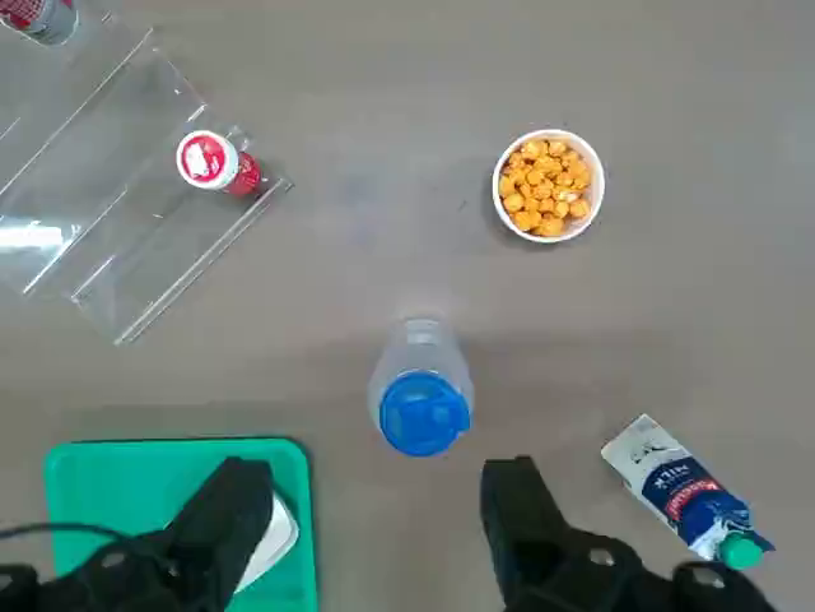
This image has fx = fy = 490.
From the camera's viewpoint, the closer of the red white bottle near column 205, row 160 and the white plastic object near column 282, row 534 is the red white bottle.
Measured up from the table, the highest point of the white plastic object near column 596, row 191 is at 0.069 meters.
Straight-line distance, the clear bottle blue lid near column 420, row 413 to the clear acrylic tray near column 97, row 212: 0.495 meters.
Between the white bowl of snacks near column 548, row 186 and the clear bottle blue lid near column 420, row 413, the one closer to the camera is the clear bottle blue lid.
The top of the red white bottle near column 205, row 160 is 0.115 meters above the table.
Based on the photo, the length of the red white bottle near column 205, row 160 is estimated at 0.094 meters.
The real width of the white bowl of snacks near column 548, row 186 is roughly 0.118 meters.
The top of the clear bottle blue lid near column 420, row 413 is 0.248 meters above the table.
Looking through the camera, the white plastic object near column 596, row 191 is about 0.519 meters away.
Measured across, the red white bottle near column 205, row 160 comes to 0.051 meters.
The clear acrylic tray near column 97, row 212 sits 0.596 meters from the camera.
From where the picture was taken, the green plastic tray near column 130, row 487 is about 0.636 meters away.
